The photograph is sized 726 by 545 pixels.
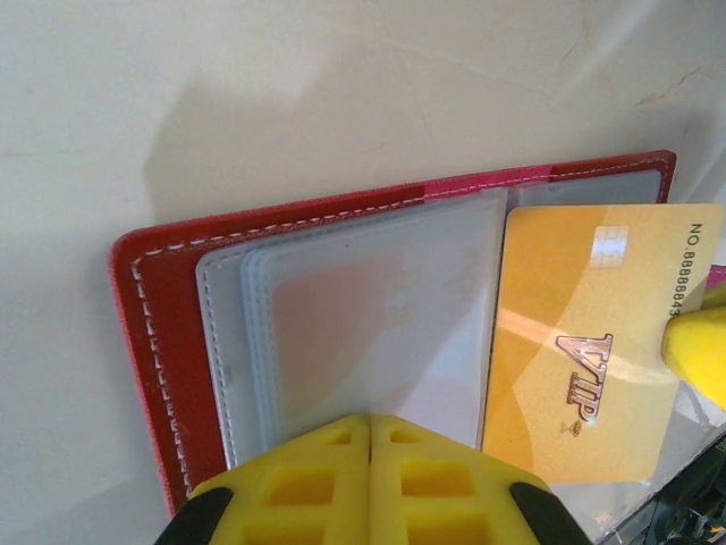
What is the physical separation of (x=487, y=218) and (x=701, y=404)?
0.270 meters

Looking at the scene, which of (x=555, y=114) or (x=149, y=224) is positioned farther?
(x=555, y=114)

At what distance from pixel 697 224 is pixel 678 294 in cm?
1.9

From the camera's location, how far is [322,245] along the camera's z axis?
7.4 cm

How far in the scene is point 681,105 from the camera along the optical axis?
145mm

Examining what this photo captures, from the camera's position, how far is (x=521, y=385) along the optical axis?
11.7cm

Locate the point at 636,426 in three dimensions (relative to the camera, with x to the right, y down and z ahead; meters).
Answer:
(0.079, 0.045, 0.128)

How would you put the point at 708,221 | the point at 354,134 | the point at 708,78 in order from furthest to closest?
the point at 708,78 > the point at 708,221 > the point at 354,134

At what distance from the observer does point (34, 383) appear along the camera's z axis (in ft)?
0.211

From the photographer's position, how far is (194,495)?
0.062m

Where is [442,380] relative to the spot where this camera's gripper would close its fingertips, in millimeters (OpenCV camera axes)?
(17, -10, 9)

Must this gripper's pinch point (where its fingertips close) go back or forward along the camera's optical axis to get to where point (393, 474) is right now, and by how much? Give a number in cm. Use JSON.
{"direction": "back", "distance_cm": 2.6}

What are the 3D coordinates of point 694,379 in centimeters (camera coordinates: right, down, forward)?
(8.4, 2.7, 11.2)

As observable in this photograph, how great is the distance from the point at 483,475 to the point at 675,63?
0.140m

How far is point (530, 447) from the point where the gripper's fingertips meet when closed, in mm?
57

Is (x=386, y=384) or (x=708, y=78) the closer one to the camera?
(x=386, y=384)

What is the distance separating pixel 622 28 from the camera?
11.6cm

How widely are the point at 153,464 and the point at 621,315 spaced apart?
112 mm

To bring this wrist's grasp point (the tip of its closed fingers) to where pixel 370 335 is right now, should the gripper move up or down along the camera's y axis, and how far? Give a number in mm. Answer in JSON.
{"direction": "up", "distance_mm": 23}

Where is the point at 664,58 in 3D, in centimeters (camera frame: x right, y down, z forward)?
(8.9, -6.3, 13.1)

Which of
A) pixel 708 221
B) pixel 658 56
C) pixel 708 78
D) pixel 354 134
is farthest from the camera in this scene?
pixel 708 78

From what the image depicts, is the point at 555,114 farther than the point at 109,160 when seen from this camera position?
Yes

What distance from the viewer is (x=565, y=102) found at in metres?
0.112

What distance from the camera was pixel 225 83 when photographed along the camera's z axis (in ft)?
0.218

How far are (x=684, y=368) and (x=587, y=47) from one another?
0.280ft

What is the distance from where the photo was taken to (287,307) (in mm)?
74

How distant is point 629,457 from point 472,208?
0.314ft
